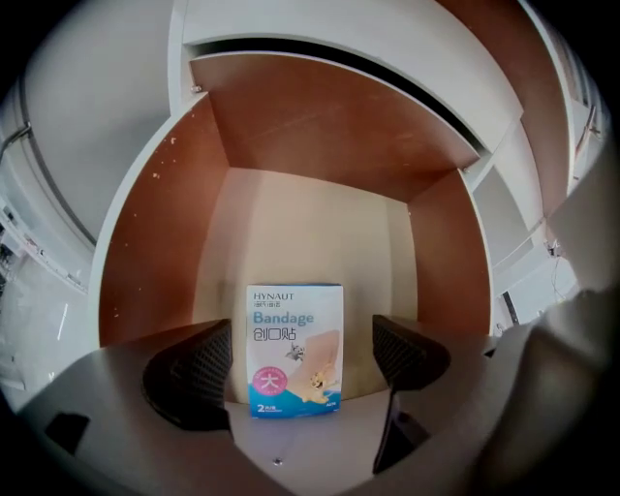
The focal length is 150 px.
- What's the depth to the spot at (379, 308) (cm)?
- Approximately 16.6 cm.
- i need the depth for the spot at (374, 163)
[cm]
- I'd estimate 15.3 cm.
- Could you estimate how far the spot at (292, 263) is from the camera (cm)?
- Its depth is about 15.7 cm.
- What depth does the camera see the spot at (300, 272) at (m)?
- About 0.156 m from the camera.
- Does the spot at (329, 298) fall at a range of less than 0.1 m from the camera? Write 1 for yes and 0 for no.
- 0
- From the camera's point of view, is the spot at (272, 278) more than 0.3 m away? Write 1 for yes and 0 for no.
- 0
